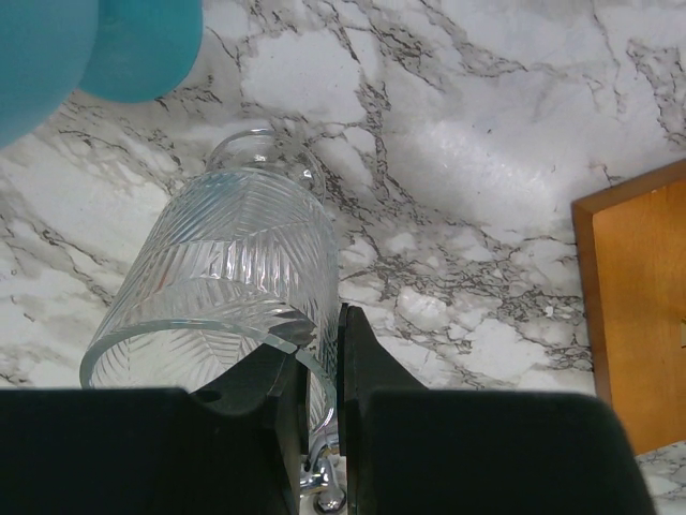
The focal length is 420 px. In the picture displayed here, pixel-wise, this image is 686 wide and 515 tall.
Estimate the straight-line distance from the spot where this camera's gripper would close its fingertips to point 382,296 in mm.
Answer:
106

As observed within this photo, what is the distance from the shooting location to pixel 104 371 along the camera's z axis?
0.362 feet

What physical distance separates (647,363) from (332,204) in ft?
0.752

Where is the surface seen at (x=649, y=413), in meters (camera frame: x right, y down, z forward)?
(0.211, 0.105, 0.290)

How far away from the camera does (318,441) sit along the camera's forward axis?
279 mm

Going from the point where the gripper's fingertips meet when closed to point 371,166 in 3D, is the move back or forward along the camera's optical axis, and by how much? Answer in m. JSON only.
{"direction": "forward", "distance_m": 0.067}

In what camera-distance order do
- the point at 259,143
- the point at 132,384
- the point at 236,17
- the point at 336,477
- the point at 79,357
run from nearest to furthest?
1. the point at 132,384
2. the point at 236,17
3. the point at 259,143
4. the point at 79,357
5. the point at 336,477

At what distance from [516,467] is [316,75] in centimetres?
19.5

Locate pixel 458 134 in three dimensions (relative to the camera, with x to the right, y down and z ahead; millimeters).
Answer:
(57, -65, 214)

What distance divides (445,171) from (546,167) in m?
0.056

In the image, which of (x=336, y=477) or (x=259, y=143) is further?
(x=336, y=477)

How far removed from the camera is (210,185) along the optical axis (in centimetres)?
13.4

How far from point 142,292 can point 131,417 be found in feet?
0.258

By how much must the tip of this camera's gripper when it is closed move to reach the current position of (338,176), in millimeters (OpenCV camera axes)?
(2, -63, 68)

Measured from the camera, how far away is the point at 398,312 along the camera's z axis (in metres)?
0.257

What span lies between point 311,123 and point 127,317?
137mm

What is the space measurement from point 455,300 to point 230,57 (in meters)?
0.180

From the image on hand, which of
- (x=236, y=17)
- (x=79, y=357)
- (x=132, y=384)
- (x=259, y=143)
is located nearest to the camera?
(x=132, y=384)

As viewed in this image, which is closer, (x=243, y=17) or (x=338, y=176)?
(x=243, y=17)

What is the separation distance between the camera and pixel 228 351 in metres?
0.143

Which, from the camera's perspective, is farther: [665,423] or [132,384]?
[665,423]

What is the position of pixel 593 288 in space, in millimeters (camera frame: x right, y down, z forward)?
(147, 15, 248)

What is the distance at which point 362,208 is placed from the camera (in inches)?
8.89

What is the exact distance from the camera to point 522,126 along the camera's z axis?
0.215 m

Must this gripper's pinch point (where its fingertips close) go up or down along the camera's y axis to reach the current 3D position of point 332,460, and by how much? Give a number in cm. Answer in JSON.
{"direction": "down", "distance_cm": 12.3}

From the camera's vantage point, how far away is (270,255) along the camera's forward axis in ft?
0.377

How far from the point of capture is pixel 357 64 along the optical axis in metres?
0.195
